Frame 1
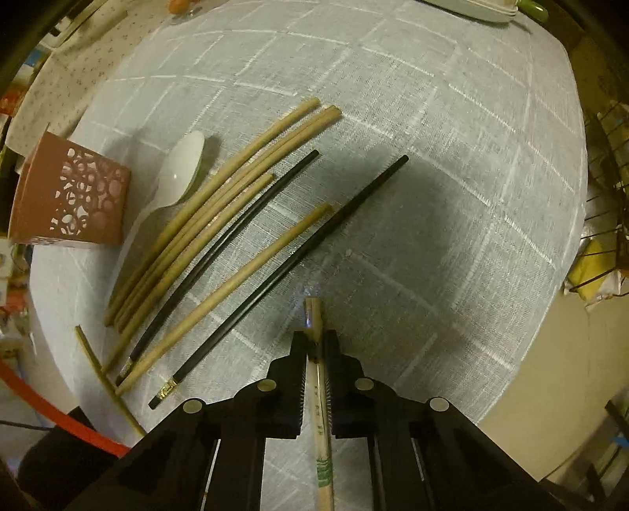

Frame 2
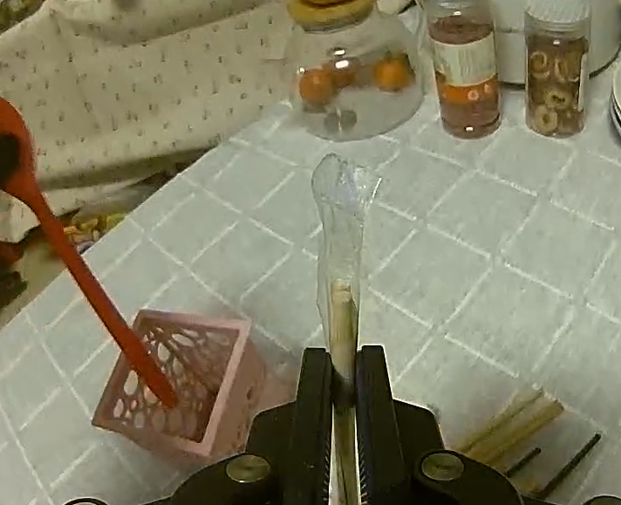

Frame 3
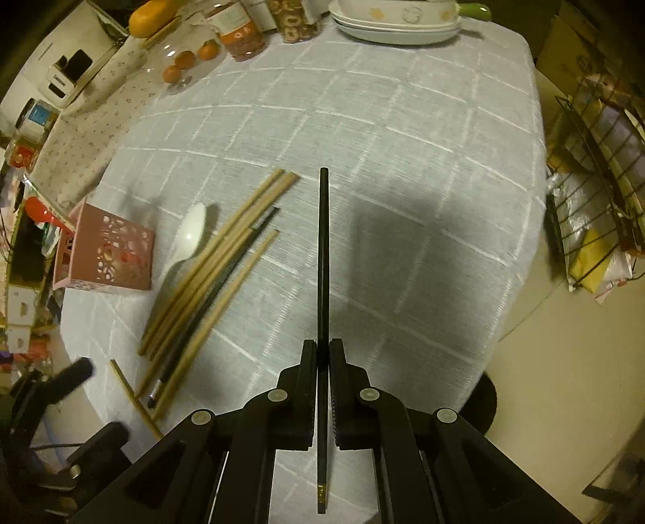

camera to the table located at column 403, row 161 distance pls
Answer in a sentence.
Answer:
The camera is 6.7 in from the table located at column 403, row 161.
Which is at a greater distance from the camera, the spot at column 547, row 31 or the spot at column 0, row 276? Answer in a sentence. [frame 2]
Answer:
It would be the spot at column 0, row 276.
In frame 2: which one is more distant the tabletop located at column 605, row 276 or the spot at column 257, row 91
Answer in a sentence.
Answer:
It's the spot at column 257, row 91.
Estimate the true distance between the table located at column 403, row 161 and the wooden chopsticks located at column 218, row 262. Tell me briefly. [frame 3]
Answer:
Looks like 6.7 in.
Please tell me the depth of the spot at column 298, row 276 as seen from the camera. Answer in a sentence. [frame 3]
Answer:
It's roughly 7.0 in from the lens.
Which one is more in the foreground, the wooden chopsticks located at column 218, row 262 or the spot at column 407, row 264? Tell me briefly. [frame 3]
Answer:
Looks like the spot at column 407, row 264.
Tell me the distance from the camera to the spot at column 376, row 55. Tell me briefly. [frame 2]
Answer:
About 18.5 in.
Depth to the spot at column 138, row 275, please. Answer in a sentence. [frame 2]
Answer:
It's roughly 18.6 in from the lens.
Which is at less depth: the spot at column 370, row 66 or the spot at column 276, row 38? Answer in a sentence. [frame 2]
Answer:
The spot at column 370, row 66 is the nearer one.
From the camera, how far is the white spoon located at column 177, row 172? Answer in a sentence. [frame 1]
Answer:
The camera is 4.8 in from the white spoon located at column 177, row 172.
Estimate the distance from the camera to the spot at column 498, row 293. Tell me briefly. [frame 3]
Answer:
Maybe 5.6 in.
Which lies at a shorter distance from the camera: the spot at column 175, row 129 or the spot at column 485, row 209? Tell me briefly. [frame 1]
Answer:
The spot at column 485, row 209, I think.
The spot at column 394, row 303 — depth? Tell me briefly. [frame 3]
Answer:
6.3 in, roughly.
